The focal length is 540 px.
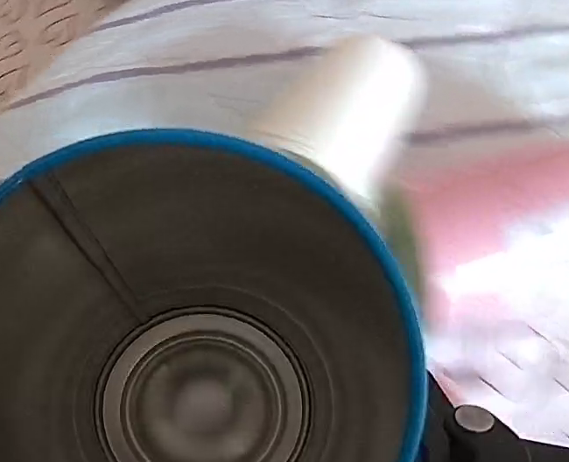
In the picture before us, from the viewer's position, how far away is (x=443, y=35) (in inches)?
12.42

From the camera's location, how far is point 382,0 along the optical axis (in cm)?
33.3

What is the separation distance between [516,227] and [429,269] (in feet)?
0.12

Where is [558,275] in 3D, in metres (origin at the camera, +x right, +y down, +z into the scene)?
(0.111, 0.020, 0.198)

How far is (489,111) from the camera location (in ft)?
0.95

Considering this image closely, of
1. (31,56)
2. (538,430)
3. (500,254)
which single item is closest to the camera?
(500,254)

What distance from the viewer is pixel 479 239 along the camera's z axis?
0.19m

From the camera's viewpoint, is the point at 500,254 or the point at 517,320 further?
the point at 517,320

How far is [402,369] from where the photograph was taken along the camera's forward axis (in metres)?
0.09

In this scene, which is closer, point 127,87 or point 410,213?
point 410,213

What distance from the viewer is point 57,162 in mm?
88

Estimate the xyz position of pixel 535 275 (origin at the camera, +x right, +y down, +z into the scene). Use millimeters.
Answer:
(99, 19, 196)

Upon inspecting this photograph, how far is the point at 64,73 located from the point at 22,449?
11.94 inches

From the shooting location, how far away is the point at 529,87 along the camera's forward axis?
29.3 cm

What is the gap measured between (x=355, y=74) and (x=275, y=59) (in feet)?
0.32

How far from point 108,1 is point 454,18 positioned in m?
0.89

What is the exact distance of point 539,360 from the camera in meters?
0.23

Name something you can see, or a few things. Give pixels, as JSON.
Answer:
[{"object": "blue-rimmed dark cup", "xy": [163, 384]}]
